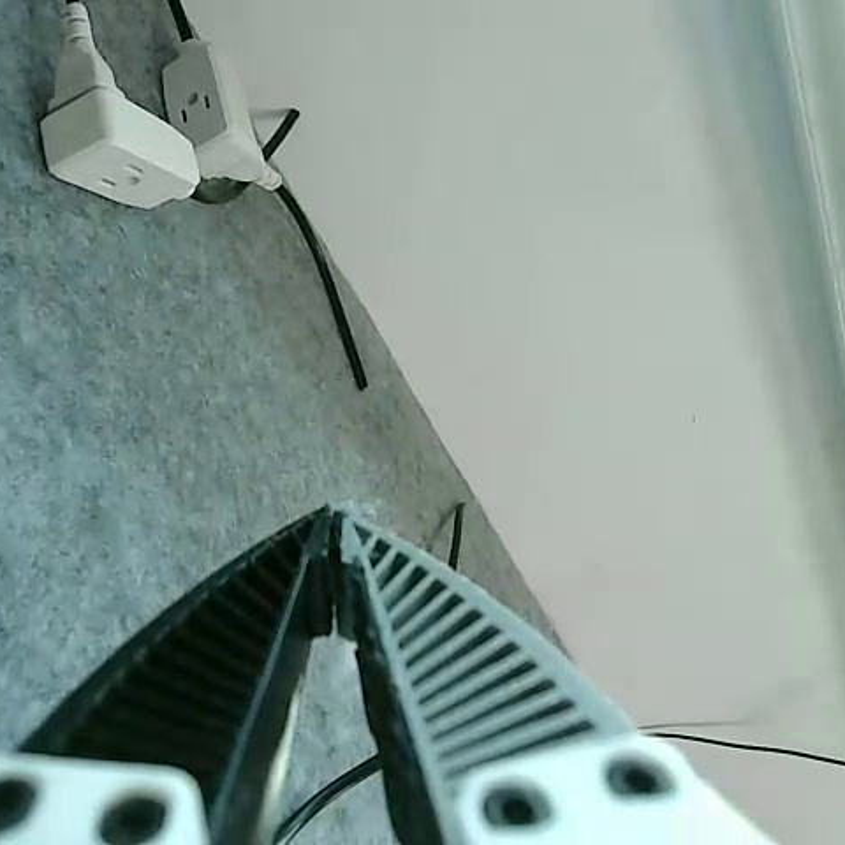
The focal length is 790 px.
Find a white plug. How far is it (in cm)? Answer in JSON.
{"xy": [108, 148], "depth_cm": 26.1}
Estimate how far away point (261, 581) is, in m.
0.112
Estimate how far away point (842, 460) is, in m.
0.508
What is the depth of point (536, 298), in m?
0.461
